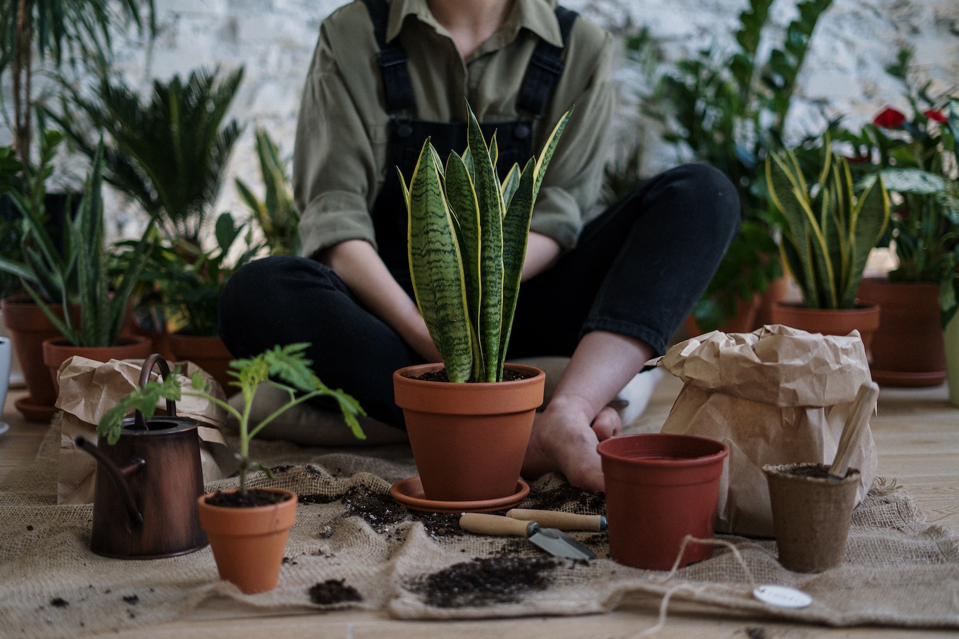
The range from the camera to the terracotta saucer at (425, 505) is 1.47 meters.
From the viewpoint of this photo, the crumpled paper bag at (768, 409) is 1.39 meters away.
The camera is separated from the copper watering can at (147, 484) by 1.32 meters.
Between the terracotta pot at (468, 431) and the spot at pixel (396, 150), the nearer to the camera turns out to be the terracotta pot at (468, 431).
